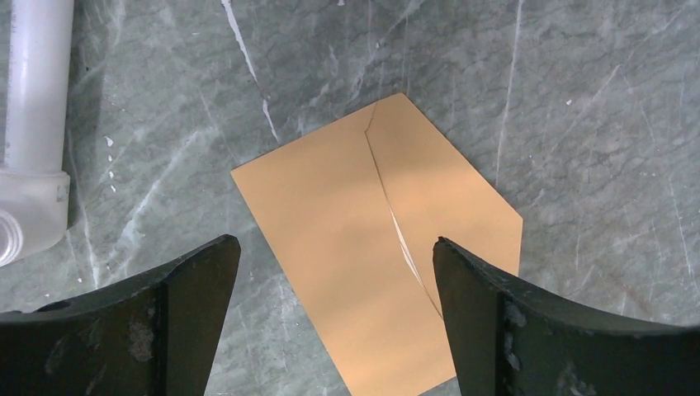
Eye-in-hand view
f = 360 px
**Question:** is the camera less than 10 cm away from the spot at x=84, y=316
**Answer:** yep

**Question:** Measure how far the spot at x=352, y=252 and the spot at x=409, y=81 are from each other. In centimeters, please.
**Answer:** 12.6 cm

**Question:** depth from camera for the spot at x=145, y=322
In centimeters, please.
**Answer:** 8.2 cm

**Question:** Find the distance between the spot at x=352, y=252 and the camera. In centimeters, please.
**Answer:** 25.7 cm

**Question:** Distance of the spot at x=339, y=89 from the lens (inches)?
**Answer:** 9.4 in

